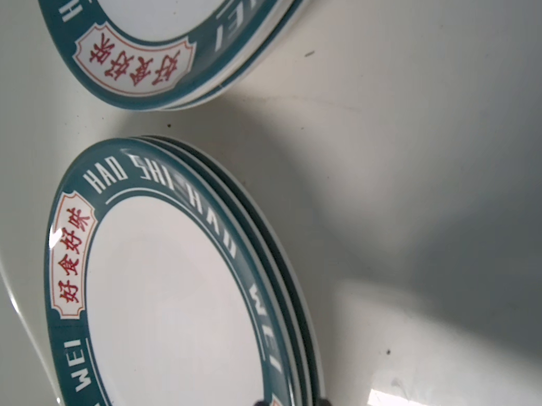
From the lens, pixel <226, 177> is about 0.125 meters away.
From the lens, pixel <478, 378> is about 0.096 meters away.
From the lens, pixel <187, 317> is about 0.154 meters away.
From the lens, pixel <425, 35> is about 0.095 meters away.
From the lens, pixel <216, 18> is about 0.118 meters away.
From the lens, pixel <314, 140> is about 0.120 meters away.
